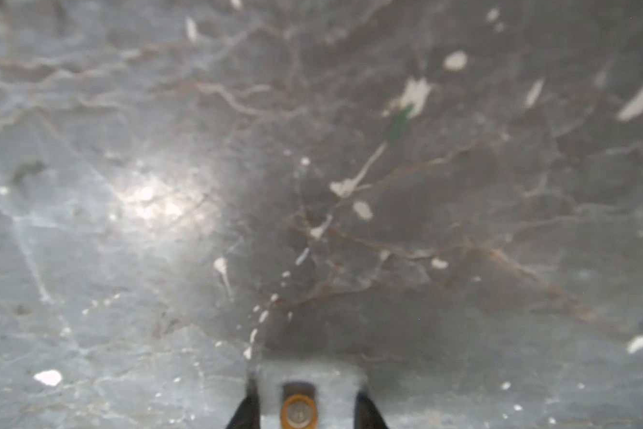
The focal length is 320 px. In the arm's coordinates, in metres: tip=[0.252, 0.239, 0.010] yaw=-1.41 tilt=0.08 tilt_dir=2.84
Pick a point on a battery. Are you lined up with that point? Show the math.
Battery: at (297, 413)
Going straight down, the gripper lands at: (304, 413)
Gap right in the image ≈ -0.001 m
Gap up in the image ≈ 0.003 m
Image right, in the arm's axes = (cos(yaw), sin(yaw)) = (cos(-1.41), sin(-1.41)) = (0.160, -0.987)
Image up, in the arm's axes = (-sin(yaw), cos(yaw)) = (0.987, 0.160)
Move = gap right × image right + gap up × image up = -0.001 × (0.160, -0.987) + 0.003 × (0.987, 0.160) = (0.003, 0.001) m
New position = tip + move = (0.252, 0.239) + (0.003, 0.001) = (0.255, 0.240) m
Length of the move = √(0.003² + 0.001²) = 0.003 m
Lined up (within 0.02 m)? 0.003 < 0.02, so yes
